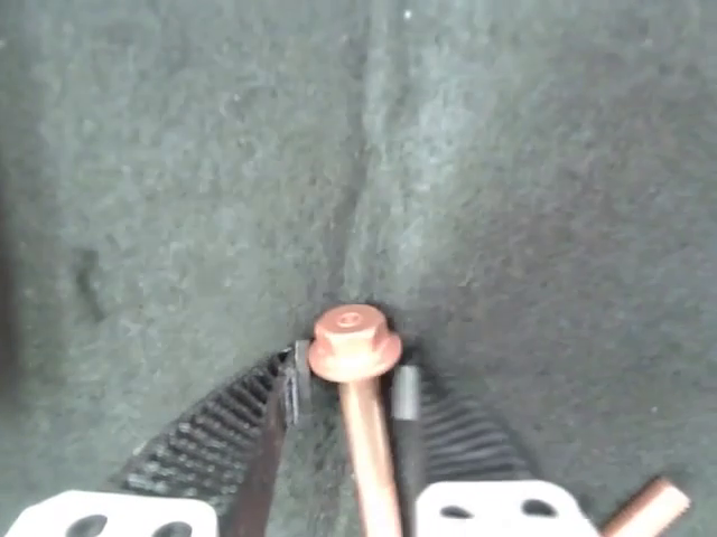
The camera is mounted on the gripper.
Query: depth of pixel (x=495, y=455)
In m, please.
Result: 0.084m or so.
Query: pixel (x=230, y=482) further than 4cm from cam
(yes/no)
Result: yes
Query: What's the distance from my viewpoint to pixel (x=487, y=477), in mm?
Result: The camera is 81mm from pixel (x=487, y=477).
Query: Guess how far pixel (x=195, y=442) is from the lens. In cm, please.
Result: About 8.9cm.
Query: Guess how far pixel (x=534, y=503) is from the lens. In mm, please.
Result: Looks like 75mm.
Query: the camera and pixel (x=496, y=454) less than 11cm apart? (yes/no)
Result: yes
